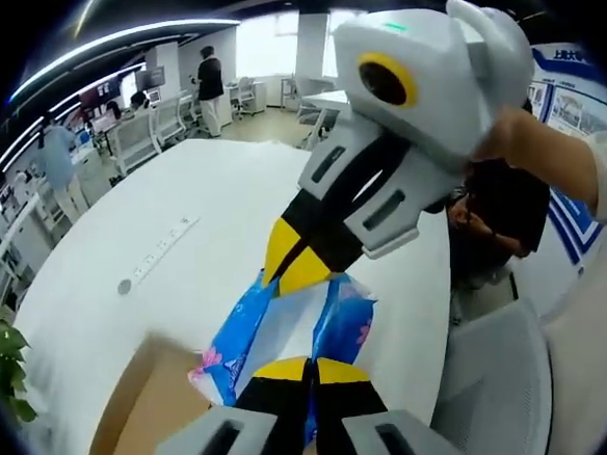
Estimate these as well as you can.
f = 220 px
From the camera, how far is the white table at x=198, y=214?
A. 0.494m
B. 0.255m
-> A
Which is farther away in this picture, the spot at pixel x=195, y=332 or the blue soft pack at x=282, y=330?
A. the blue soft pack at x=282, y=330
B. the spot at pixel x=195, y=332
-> B
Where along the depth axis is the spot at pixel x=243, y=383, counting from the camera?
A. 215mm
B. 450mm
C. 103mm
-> C
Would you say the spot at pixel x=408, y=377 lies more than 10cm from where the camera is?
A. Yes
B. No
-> A
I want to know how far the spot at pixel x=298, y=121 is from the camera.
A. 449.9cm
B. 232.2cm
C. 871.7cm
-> B
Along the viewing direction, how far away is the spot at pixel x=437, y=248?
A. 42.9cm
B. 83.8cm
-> A
